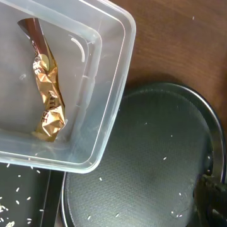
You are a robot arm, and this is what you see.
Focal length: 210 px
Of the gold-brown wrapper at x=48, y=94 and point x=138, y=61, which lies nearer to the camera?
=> Pretty sure it's the gold-brown wrapper at x=48, y=94.
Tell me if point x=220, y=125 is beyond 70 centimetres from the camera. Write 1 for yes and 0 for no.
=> 0
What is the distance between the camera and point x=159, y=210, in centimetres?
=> Depth: 41.5 centimetres.
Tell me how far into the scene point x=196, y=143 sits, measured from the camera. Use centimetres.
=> Its depth is about 44.3 centimetres.
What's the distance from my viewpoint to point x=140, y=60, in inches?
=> About 14.4 inches.
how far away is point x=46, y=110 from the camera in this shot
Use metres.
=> 0.272 metres from the camera.
